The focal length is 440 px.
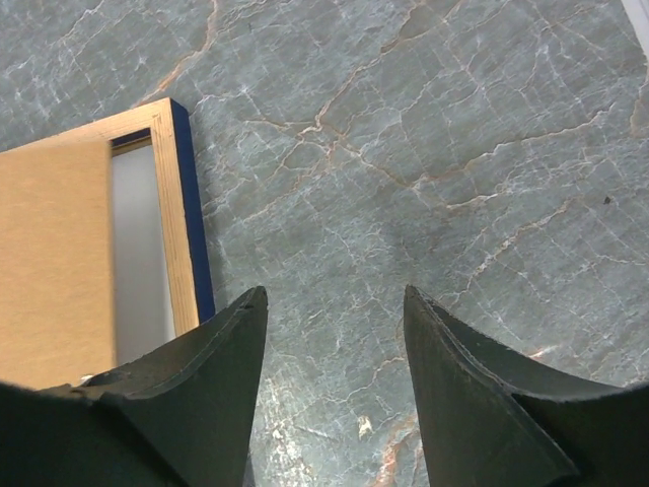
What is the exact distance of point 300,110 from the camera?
252mm

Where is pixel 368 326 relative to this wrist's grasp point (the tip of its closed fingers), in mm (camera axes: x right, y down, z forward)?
(20, 25, 78)

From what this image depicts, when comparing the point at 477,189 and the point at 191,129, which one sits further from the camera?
the point at 191,129

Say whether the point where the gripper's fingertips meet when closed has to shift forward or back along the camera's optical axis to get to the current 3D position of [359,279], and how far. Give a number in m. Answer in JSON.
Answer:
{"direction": "forward", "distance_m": 0.082}

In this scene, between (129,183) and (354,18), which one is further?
(129,183)

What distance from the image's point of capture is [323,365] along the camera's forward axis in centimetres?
23.1

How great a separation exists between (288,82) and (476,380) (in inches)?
8.80

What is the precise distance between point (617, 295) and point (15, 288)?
0.920 ft

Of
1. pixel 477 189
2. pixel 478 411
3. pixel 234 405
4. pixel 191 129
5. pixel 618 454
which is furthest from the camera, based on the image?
pixel 191 129

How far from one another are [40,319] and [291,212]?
131 millimetres

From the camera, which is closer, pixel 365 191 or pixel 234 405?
pixel 234 405

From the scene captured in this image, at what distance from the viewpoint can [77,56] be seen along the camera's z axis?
30.2cm

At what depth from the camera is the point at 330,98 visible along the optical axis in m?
0.248

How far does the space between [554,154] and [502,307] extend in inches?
3.14

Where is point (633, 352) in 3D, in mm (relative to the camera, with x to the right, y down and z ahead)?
(141, 50, 193)

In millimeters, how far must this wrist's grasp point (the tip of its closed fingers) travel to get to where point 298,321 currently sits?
94

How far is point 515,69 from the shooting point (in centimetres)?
22.2

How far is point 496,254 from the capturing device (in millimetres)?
214

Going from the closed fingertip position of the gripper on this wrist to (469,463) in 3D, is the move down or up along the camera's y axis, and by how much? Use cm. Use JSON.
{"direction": "down", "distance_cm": 2.0}

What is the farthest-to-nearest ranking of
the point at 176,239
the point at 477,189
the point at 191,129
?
the point at 191,129, the point at 176,239, the point at 477,189

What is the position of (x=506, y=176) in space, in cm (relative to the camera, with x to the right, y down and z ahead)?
(9.2, -3.4, 21.7)

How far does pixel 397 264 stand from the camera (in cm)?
22.7

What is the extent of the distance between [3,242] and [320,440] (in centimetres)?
18.5

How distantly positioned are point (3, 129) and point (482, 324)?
1.116 ft

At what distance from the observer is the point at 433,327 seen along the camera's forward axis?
10.3 centimetres

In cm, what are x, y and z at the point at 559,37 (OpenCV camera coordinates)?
(12.0, -10.5, 21.8)

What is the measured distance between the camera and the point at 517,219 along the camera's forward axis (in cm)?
21.3
